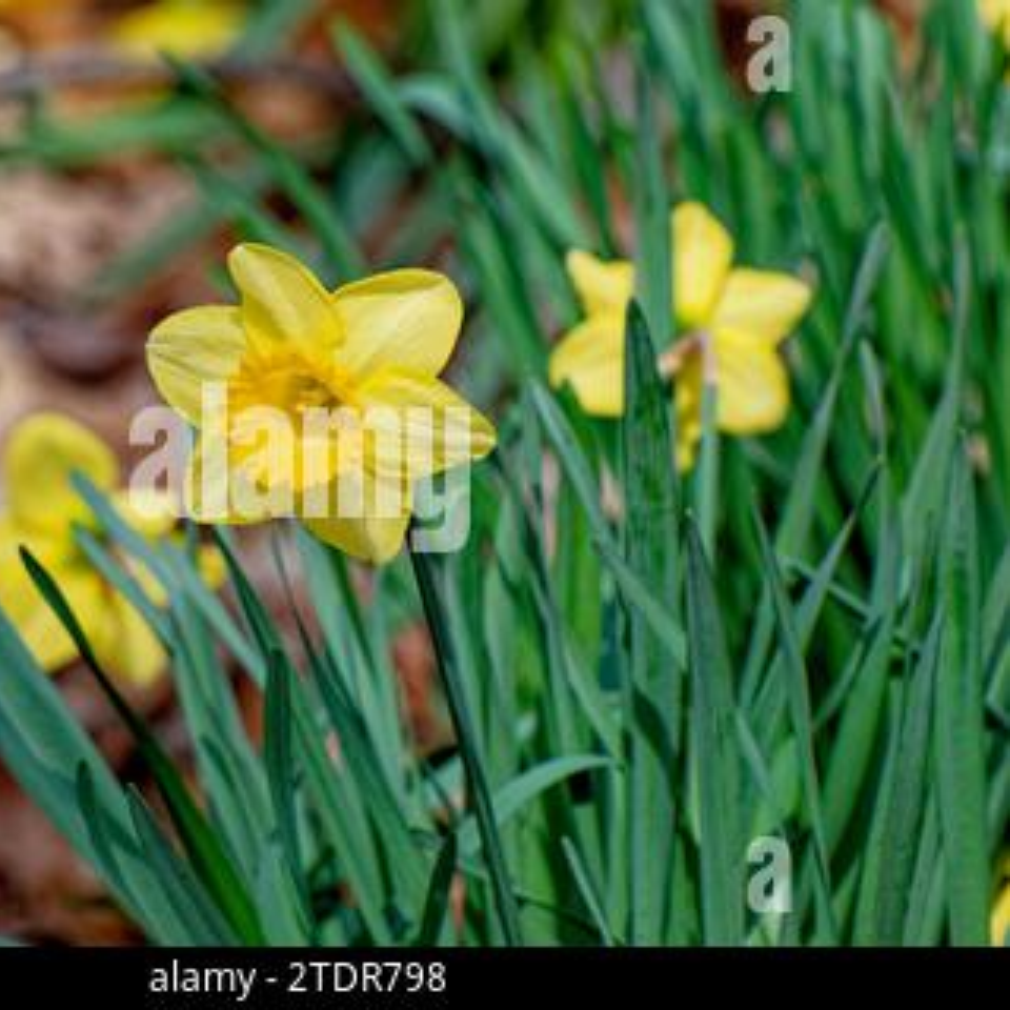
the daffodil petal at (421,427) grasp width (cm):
2.4
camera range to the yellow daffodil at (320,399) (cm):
96.8
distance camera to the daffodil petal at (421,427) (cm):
94.4
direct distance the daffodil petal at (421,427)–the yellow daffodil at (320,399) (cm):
3.4
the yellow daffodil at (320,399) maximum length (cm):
8.2
